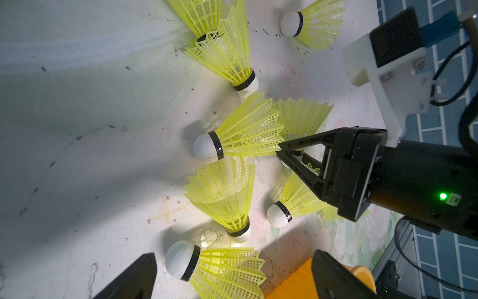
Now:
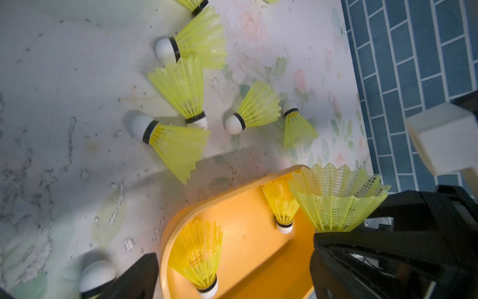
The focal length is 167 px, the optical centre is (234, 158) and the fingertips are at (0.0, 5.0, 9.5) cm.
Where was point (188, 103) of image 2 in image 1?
[232, 214]
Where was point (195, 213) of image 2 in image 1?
out of view
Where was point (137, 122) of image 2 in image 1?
[176, 259]
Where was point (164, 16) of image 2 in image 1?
[202, 95]
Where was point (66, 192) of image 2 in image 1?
out of view
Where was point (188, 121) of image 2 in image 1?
[231, 234]
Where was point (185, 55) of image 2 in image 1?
[229, 150]
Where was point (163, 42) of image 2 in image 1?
[202, 140]
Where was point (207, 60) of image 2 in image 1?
[255, 150]
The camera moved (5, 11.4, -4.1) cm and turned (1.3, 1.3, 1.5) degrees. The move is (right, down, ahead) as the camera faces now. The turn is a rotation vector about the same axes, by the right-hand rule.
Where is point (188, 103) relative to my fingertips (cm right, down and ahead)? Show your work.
Same point in image 1: (232, 214)
Lens distortion: small
Without the rotation = (232, 214) rotated by (-1.3, -1.3, -1.5) degrees = (230, 218)
Shift in y = 218 - 103 = 115 px
Pixels from centre = 218 - 158 = 60 px
Depth = (focal length * move down - pixels from centre * move ahead) / shift = (167 * 11.4 - 60 * (-4.1)) / 115 = (1903.8 - (-246)) / 115 = 2149.8 / 115 = 18.7 cm
Right of the camera ~ -5.1 cm
Down from the camera ~ -5.8 cm
Offset = (right, down, depth) - fingertips = (-5.1, -5.8, 18.7) - (0.0, 5.0, 9.5) = (-5.1, -10.8, 9.2) cm
Would closing now pinch that exact spot? no
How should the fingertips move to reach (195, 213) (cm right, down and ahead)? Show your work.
Same point in image 1: out of view, so can't triangulate
Depth ~ 15.2 cm
Right of the camera ~ -3.5 cm
Down from the camera ~ 4.7 cm
Offset = (right, down, depth) - fingertips = (-3.5, 4.7, 15.2) - (0.0, 5.0, 9.5) = (-3.5, -0.3, 5.7) cm
Would closing now pinch that exact spot? no
